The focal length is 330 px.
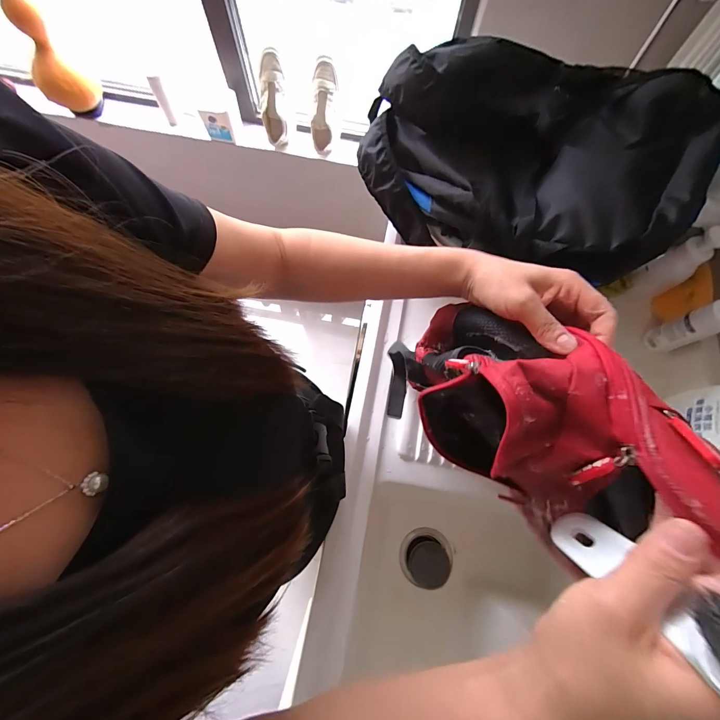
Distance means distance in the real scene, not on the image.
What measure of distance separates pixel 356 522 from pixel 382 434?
5.80 inches

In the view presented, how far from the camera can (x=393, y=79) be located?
49.5 cm

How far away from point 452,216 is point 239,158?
102.2 centimetres

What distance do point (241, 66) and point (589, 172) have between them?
112.5 centimetres

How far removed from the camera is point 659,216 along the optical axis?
0.403 meters

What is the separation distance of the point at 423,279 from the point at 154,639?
33.4 cm

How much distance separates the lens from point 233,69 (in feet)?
3.449

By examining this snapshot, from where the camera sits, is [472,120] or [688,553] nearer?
[688,553]

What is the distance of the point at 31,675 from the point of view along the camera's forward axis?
0.118 metres

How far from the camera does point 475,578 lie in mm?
668

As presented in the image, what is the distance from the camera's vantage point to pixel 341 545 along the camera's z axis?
49.7cm

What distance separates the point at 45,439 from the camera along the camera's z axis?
0.474 feet

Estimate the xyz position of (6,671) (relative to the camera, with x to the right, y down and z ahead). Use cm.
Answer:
(-12.2, 10.8, 11.5)

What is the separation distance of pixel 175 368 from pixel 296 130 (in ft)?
4.284

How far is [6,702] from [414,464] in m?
0.502

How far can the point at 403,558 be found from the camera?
0.707 metres

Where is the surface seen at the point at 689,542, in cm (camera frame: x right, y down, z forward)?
(16.5, 9.1, 16.6)

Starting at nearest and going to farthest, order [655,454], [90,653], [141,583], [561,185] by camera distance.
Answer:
[90,653]
[141,583]
[655,454]
[561,185]

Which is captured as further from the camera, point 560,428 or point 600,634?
point 560,428

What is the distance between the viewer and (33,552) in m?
0.134

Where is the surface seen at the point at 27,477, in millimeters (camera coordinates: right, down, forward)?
(-139, 49, 139)

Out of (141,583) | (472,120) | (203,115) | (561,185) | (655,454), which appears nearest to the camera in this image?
(141,583)

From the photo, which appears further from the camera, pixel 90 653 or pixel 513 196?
pixel 513 196
